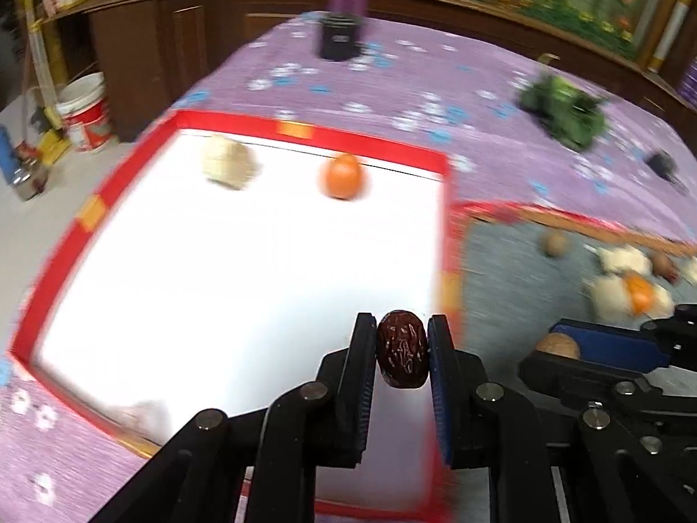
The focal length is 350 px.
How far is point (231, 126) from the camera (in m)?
0.28
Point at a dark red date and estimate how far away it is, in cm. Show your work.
Pixel: (404, 363)
Edges: (402, 310), (402, 388)
Span in the image = 388 - 310 = 78 px
Real span: about 2.6 cm
Distance = focal length * real span / span in the image = 350 * 2.6 / 78 = 11.7 cm
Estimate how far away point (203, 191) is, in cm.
24.0
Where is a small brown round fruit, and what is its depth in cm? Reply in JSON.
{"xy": [562, 345], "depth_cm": 13.2}
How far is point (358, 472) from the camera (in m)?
0.14
